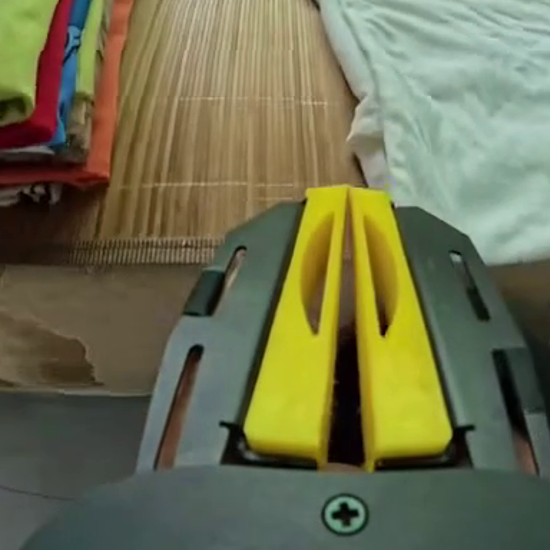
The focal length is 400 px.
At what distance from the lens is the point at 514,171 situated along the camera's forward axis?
461mm

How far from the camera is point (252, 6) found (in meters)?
0.569

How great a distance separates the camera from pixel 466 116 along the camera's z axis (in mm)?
485

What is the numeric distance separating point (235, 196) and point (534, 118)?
0.466 meters

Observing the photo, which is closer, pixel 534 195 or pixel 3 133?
pixel 3 133

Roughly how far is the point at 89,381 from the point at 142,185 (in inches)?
12.35

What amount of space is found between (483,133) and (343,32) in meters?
0.253

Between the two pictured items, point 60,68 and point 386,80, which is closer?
point 60,68

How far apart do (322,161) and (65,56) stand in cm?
31.3

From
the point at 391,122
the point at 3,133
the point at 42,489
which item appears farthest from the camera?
the point at 42,489

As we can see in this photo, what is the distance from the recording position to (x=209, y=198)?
44.8 centimetres

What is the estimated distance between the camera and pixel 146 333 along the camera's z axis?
19.40 inches

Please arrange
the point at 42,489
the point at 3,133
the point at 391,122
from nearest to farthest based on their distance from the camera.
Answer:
the point at 3,133 → the point at 391,122 → the point at 42,489

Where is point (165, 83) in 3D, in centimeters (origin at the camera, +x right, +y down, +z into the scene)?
(-15.8, -25.3, 50.5)

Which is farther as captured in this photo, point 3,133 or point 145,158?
point 145,158

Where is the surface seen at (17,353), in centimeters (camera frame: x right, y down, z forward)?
(-36.1, 12.0, 51.4)

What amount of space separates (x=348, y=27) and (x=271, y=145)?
0.762 feet

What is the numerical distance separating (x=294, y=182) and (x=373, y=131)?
110mm

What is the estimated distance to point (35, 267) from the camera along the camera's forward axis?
0.427 metres

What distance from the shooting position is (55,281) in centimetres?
43.8

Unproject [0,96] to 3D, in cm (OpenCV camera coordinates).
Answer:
(-21.6, -12.3, 25.4)

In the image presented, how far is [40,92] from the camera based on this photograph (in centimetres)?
30.7

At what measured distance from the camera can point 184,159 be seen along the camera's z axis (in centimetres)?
46.4
